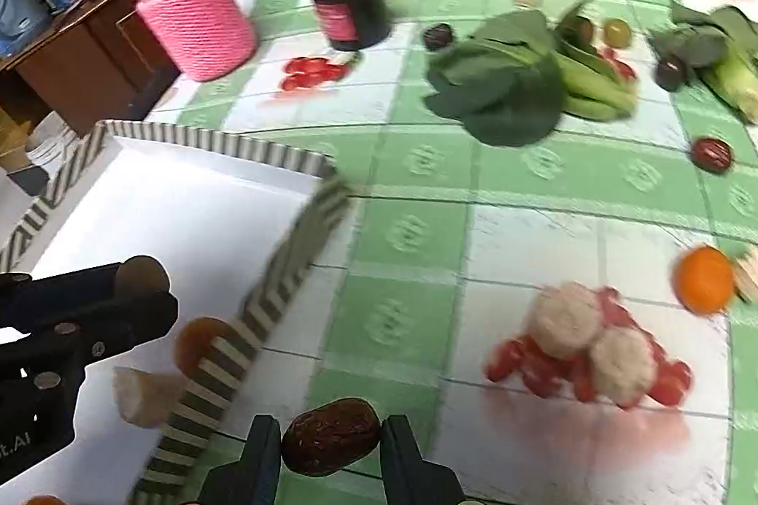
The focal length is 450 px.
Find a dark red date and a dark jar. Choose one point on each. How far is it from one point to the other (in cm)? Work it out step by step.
Dark red date: pixel (330, 440), depth ≈ 11.9 cm
Dark jar: pixel (349, 5), depth ≈ 27.9 cm
Gap across the image ≈ 26.6 cm
Depth gap = 27.9 - 11.9 = 16.0 cm
Straight-line distance = √(gap across the image² + depth gap²) = √(26.6² + 16.0²) = 31.0 cm
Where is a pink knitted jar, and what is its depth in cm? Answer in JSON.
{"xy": [184, 7], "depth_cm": 29.2}
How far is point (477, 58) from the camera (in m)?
0.237
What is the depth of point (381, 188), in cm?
24.2
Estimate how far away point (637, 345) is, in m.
0.147
